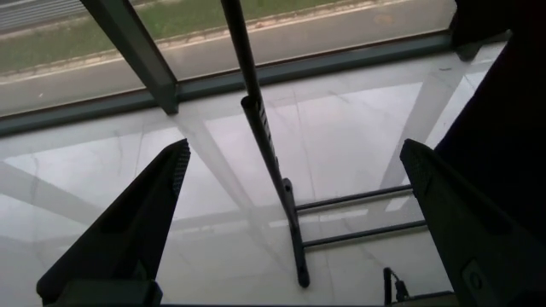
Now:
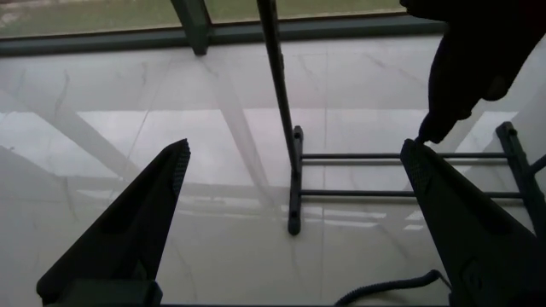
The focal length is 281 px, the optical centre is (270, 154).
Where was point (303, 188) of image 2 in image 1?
[303, 240]
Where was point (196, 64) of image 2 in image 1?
[170, 124]
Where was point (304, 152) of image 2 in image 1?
[296, 203]
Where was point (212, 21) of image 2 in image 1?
[178, 79]
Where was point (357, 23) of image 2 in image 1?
[318, 62]
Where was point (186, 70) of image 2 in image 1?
[161, 133]
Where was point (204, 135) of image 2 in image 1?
[197, 201]
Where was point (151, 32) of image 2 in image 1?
[115, 97]
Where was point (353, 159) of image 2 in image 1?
[342, 201]
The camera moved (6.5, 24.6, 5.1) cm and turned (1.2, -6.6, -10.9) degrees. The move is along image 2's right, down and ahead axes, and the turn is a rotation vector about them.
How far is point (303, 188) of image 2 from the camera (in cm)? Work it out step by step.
In image 1: (303, 240)
Lens distortion: small
With the camera's turn undone = (303, 240) rotated by (-1.2, 6.6, 10.9) degrees = (319, 256)
Parallax in y = 256 - 188 = 68 px
Pixels from centre = 256 - 154 = 102 px
Depth = (focal length * move down - pixels from centre * move ahead) / parallax = (281 * 24.6 - 102 * 5.1) / 68 = (6912.6 - 520.2) / 68 = 6392.4 / 68 = 94.0 cm
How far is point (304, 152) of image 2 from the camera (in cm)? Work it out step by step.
In image 1: (296, 203)
Lens distortion: small
With the camera's turn undone = (296, 203) rotated by (-1.2, 6.6, 10.9) degrees = (319, 217)
Parallax in y = 217 - 152 = 65 px
Pixels from centre = 217 - 154 = 63 px
Depth = (focal length * move down - pixels from centre * move ahead) / parallax = (281 * 24.6 - 63 * 5.1) / 65 = (6912.6 - 321.3) / 65 = 6591.3 / 65 = 101.4 cm
